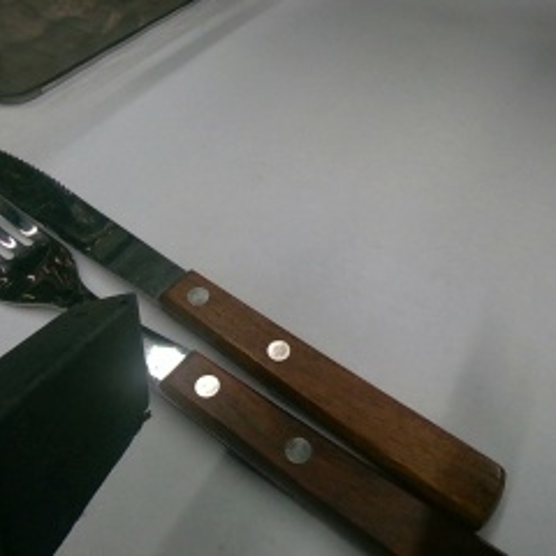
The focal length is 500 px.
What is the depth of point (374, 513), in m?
0.106
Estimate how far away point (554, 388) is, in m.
0.140
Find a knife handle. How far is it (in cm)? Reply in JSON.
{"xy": [448, 473], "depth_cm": 11.2}
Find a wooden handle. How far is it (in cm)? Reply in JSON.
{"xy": [309, 466], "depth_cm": 11.1}
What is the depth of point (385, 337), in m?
0.144
